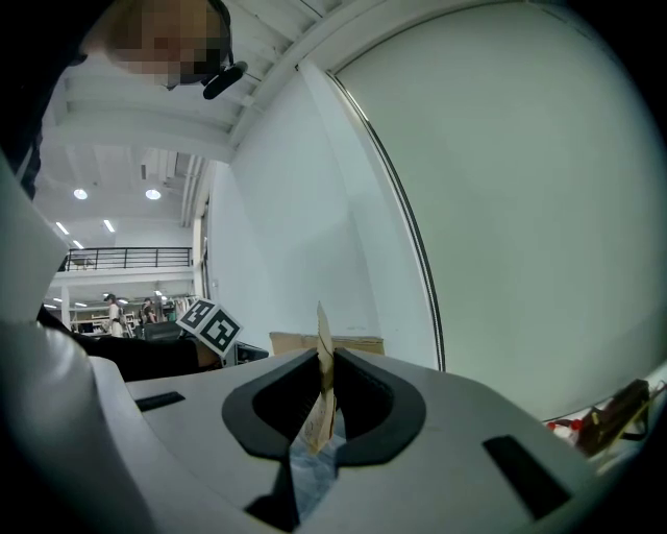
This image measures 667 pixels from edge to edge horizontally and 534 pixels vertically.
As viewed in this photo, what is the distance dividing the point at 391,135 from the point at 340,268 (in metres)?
0.581

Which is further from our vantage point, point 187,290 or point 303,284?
point 187,290

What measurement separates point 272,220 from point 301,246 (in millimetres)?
292

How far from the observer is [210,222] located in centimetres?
198.6

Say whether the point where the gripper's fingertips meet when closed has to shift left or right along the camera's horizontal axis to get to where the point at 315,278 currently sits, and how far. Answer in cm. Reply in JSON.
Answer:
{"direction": "left", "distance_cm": 5.5}

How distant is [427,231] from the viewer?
0.450m

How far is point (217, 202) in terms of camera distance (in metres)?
1.678

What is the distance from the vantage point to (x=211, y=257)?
1.900 m

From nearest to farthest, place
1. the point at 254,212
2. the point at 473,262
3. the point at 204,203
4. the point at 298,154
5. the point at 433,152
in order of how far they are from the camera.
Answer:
the point at 473,262 → the point at 433,152 → the point at 298,154 → the point at 254,212 → the point at 204,203

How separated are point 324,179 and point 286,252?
35.2 cm

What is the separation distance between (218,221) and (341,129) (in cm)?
181.4

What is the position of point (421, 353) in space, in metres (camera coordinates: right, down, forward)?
(0.203, 0.190, 0.304)

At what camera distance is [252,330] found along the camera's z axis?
98.7 cm

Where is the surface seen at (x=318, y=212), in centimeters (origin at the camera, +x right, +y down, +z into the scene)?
(-5.1, -21.1, 56.2)

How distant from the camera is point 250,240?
96.1 centimetres

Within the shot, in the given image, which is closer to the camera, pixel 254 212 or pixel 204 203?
pixel 254 212

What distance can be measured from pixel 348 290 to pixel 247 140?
1.603 m

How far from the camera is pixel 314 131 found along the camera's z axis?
0.581m

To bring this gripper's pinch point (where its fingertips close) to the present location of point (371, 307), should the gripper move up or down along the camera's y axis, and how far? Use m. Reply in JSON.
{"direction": "down", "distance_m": 0.051}

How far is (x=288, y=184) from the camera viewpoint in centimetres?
69.0

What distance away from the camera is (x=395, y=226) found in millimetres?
359

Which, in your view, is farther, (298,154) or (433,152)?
(298,154)

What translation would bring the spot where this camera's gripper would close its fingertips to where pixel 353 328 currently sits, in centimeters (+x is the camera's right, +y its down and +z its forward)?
(7.3, 12.6, 35.1)

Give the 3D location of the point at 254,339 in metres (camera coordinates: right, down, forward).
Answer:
(-0.535, 0.487, 0.973)

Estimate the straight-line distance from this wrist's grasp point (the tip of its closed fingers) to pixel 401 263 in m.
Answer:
0.297

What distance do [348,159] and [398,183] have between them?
0.662 ft

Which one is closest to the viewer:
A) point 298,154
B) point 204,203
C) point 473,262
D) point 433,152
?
point 473,262
